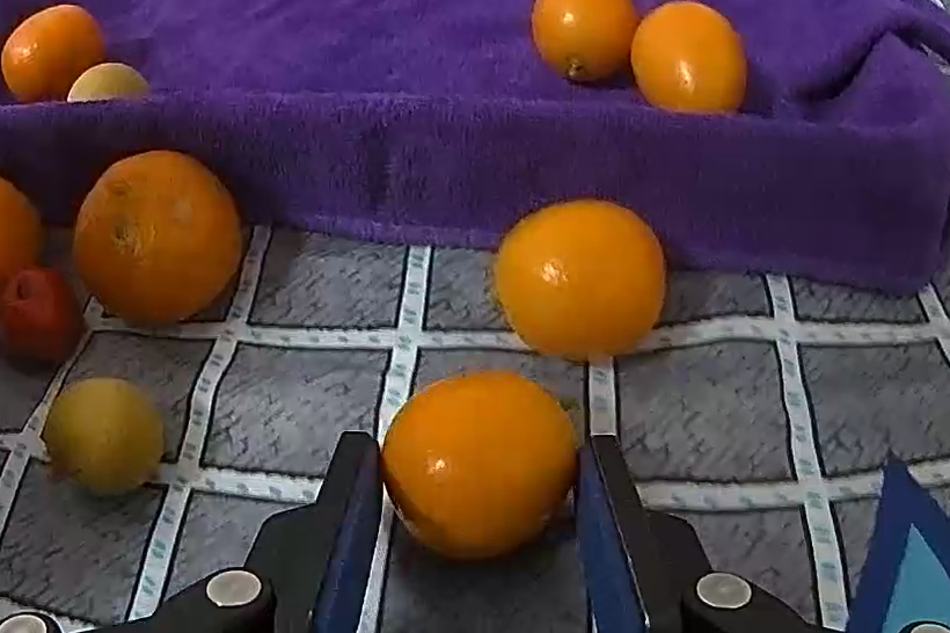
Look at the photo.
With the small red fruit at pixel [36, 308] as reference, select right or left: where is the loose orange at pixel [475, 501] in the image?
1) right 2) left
1
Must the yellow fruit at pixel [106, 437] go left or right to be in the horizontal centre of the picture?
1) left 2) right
2
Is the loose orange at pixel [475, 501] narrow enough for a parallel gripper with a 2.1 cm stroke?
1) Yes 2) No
2
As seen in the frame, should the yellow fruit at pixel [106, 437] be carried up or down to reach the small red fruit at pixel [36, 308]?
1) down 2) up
2
